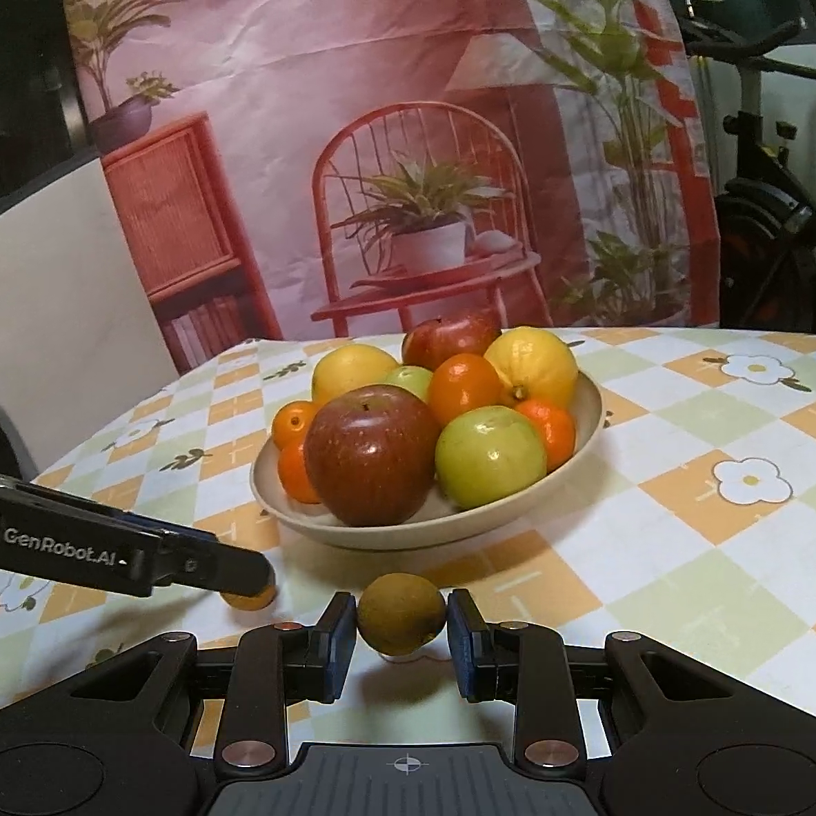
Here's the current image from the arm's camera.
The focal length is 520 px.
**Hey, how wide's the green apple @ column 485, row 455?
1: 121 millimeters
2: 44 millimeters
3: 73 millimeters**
2

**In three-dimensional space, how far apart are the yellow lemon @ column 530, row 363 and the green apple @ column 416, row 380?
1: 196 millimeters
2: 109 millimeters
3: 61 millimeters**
3

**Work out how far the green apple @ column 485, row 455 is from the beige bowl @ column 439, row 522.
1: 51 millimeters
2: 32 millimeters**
2

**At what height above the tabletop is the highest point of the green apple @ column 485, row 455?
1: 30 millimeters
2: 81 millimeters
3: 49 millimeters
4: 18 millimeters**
3

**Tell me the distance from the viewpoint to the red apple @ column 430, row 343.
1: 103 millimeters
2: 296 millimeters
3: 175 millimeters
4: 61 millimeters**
2

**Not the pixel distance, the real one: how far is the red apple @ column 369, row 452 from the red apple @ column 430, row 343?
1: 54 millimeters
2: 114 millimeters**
2

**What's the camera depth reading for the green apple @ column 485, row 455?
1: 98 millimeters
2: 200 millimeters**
2

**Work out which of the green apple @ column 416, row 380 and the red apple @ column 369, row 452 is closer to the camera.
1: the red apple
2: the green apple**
1

